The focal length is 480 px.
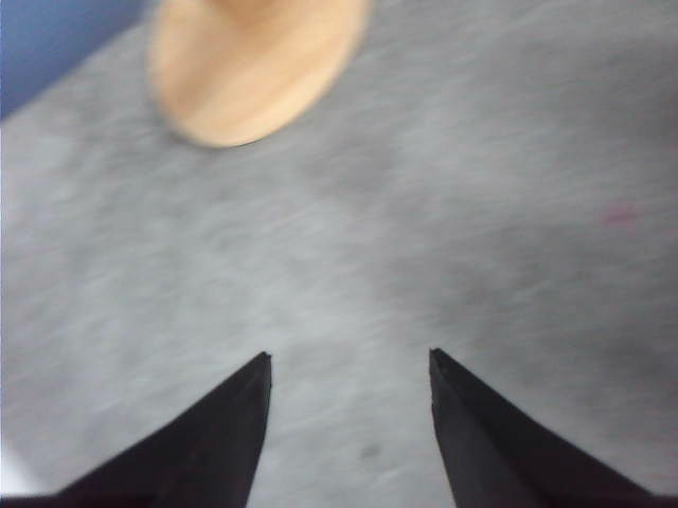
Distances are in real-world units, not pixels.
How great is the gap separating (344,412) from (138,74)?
0.870 feet

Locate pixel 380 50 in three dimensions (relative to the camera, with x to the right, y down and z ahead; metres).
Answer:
(0.017, -0.102, 0.242)

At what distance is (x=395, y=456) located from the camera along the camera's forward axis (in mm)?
201

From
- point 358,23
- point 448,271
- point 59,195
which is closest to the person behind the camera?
point 448,271

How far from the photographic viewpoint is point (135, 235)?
29.8cm

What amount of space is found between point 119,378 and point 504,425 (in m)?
0.256

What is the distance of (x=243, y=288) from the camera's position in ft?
0.830

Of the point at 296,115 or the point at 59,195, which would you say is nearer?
the point at 296,115

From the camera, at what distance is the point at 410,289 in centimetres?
21.2

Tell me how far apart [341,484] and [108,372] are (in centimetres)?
16.1

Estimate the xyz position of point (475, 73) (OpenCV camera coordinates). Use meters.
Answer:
(0.057, -0.081, 0.217)

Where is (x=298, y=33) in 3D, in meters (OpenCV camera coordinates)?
(-0.026, -0.115, 0.253)

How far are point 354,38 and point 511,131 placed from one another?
9.9 cm

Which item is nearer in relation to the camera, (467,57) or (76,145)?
(467,57)

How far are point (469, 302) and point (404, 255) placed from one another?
3.6 cm

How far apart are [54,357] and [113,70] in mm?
201

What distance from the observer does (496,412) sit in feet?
0.299

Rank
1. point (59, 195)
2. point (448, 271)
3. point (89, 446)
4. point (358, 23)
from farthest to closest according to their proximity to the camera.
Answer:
point (59, 195), point (89, 446), point (358, 23), point (448, 271)

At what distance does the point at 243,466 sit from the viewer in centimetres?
9.9

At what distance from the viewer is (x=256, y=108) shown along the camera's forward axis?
0.259 metres

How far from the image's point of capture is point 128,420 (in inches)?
10.67

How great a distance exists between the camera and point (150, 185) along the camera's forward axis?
0.300m

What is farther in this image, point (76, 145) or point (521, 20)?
point (76, 145)
